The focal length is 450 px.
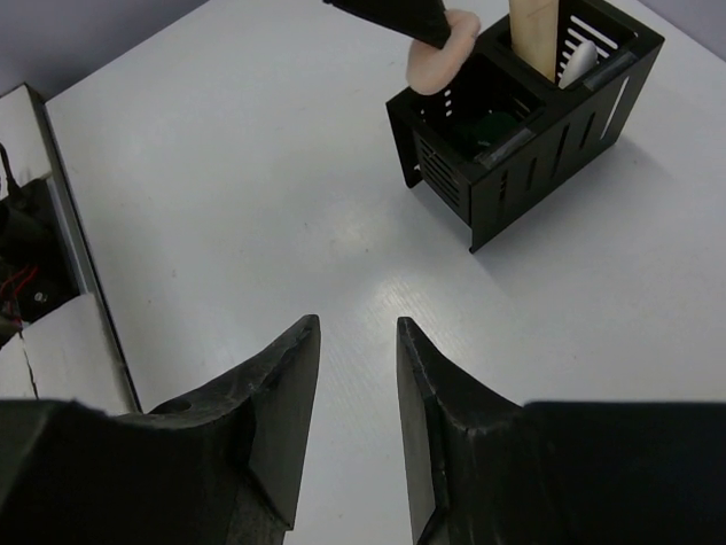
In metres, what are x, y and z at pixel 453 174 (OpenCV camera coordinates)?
(0.075, -0.080, 0.369)

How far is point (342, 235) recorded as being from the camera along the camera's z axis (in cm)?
47.7

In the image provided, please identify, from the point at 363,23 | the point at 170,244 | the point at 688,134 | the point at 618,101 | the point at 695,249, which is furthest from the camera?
the point at 363,23

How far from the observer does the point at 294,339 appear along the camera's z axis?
0.12 m

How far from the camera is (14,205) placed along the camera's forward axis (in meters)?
0.58

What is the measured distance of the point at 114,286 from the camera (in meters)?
0.52

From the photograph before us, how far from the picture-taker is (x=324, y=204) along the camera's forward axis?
1.628 ft

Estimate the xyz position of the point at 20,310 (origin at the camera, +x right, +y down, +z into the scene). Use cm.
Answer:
(-39.7, 4.4, 52.5)

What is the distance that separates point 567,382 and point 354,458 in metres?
0.19

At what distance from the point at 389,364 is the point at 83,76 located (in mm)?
682

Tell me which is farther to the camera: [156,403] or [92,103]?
[92,103]

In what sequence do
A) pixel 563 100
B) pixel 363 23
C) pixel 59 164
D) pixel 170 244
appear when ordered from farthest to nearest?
pixel 59 164
pixel 363 23
pixel 170 244
pixel 563 100

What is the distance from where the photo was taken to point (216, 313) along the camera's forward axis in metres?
0.48

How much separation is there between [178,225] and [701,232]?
0.54m

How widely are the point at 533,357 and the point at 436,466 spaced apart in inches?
13.92

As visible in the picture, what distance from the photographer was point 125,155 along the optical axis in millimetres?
595

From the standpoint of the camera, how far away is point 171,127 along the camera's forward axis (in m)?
0.59

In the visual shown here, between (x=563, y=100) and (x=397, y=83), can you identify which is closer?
(x=563, y=100)

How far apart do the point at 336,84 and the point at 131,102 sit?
11.84 inches

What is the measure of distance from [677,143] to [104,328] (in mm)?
626

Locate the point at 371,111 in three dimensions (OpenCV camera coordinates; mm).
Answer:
(10, -189, 527)

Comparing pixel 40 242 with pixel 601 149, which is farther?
pixel 40 242

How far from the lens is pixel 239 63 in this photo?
0.61 meters
